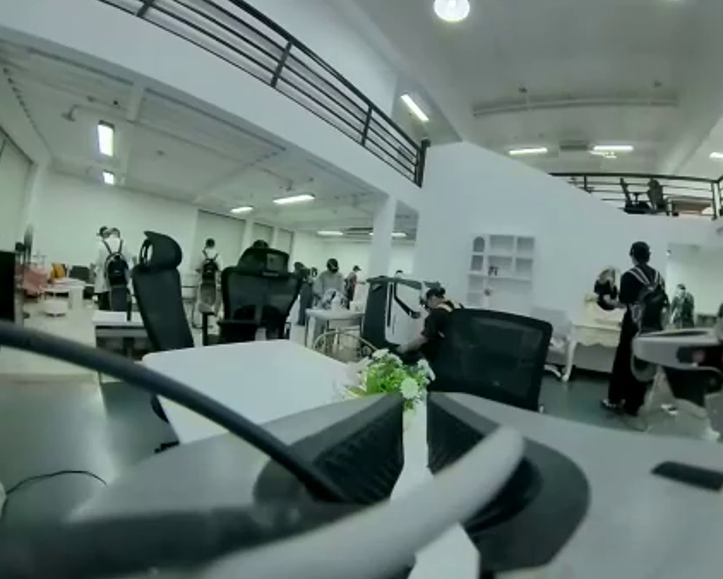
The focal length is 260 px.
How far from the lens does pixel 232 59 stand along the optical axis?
1993 mm

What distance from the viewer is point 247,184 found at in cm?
449.1

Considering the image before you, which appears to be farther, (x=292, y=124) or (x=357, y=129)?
(x=357, y=129)

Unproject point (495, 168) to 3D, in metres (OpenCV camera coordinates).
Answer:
(2.113, -1.938, 3.471)

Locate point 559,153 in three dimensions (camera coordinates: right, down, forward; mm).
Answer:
(5775, -4032, 5585)

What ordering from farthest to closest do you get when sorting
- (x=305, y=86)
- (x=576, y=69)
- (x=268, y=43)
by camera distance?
(x=576, y=69)
(x=305, y=86)
(x=268, y=43)

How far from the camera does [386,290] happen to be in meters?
3.28

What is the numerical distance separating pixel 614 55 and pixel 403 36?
14.274ft

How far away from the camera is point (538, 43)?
2.95 meters

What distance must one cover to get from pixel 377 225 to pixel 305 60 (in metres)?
2.52

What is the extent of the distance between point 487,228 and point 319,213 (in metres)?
3.32

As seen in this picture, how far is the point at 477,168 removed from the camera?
144.73 inches

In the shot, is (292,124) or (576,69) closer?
(292,124)

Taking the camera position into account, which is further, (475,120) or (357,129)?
(475,120)

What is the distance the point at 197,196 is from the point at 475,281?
19.253ft

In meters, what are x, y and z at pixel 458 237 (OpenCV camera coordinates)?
(1.534, -0.830, 3.848)

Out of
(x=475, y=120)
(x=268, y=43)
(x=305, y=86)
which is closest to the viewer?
(x=268, y=43)

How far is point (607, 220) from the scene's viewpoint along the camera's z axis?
249.3cm

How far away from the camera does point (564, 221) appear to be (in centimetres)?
283.5

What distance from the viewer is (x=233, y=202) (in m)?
5.15

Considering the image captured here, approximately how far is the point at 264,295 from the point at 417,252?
10.577ft

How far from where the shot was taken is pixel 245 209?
523.4 centimetres

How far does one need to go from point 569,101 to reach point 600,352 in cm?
593.7
